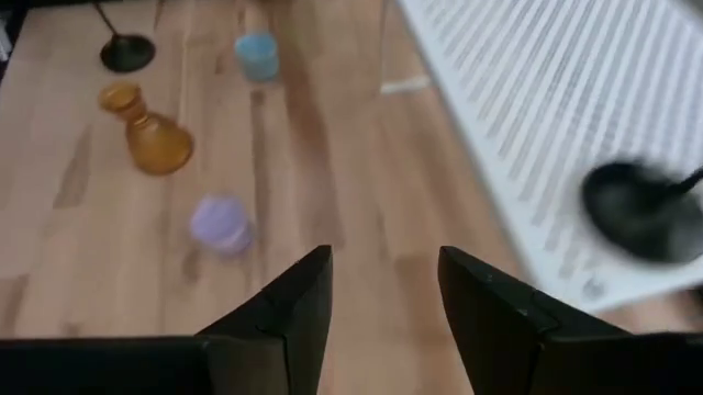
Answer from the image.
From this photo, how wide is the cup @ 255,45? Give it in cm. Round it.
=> ~5 cm
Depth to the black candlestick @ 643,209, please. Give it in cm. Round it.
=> ~19 cm
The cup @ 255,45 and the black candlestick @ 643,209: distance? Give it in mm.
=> ~428 mm
